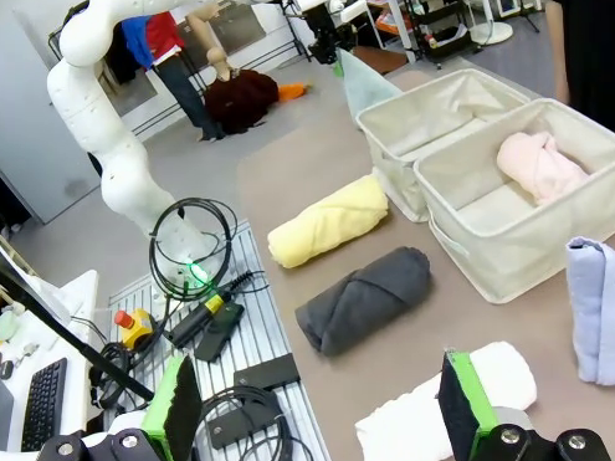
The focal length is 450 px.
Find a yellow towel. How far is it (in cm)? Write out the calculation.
Pixel: (354, 209)
Edge pixels: (272, 255), (383, 194)
Size in pixels = sqrt((383 - 272)^2 + (255 - 194)^2) = 127 px
True size ≈ 22.0 cm
Distance from the camera = focal length * true size / size in pixels = 450 * 22.0 / 127 = 78.0 cm
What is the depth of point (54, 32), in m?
3.397
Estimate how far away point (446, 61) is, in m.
3.054
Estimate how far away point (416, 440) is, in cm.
44.7
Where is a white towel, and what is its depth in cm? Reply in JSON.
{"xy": [404, 441], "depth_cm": 45.0}
